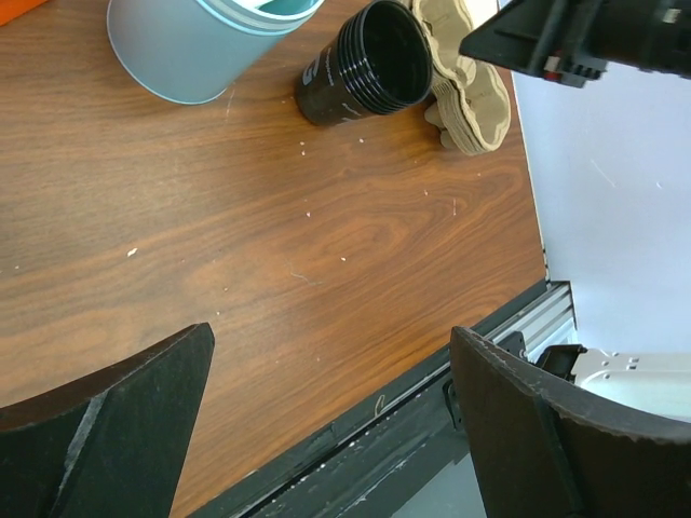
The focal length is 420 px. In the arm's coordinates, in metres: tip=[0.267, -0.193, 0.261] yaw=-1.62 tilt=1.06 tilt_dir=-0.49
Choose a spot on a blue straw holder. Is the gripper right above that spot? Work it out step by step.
Blue straw holder: at (194, 49)
Spot straight below the gripper: (153, 307)
Gap right in the image: about -0.003 m
Gap up in the image: about 0.177 m
Image right, in the arm's axes = (cos(yaw), sin(yaw)) = (cos(-1.62), sin(-1.62)) = (-0.049, -0.999)
Image up, in the arm's axes = (-sin(yaw), cos(yaw)) = (0.999, -0.049)
Move = gap right * image right + gap up * image up = -0.003 * (-0.049, -0.999) + 0.177 * (0.999, -0.049) = (0.177, -0.006) m
Target = tip + move = (0.267, -0.193) + (0.177, -0.006) = (0.444, -0.199) m
Length of the move = sqrt(0.177^2 + (-0.006)^2) = 0.177 m
Lined up (within 0.02 m)? 0.177 >= 0.02, so no
